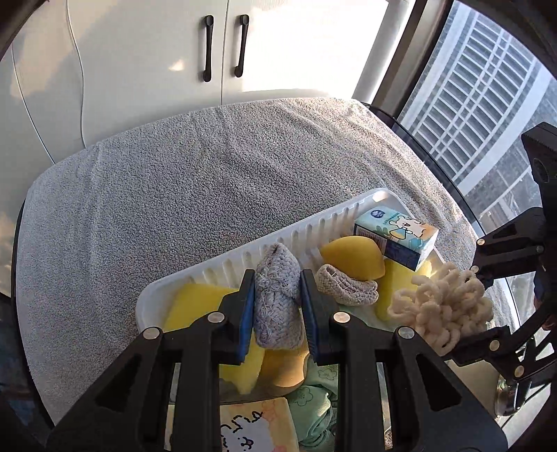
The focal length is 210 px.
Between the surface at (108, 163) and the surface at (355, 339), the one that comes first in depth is the surface at (355, 339).
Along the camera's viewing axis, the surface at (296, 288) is 4.2 inches out.
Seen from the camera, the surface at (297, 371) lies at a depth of 4.4 inches.
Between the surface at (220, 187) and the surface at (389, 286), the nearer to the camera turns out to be the surface at (389, 286).
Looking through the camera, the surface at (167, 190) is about 8.2 inches away.
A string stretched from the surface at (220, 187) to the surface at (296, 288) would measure 5.9 inches.
